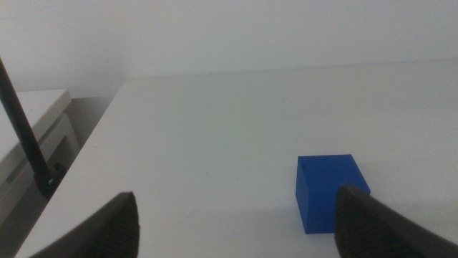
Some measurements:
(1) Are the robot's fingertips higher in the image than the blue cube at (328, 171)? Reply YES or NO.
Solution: NO.
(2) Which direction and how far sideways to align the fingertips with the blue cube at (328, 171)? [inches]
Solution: Best guess: 3.4 in right.
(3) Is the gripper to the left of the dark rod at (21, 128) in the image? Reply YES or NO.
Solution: NO
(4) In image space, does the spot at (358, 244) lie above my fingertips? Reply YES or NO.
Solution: NO.
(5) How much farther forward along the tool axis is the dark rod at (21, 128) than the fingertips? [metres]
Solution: That'd be 0.296 m.
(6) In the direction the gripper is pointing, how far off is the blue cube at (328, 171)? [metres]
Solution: It's 0.158 m.
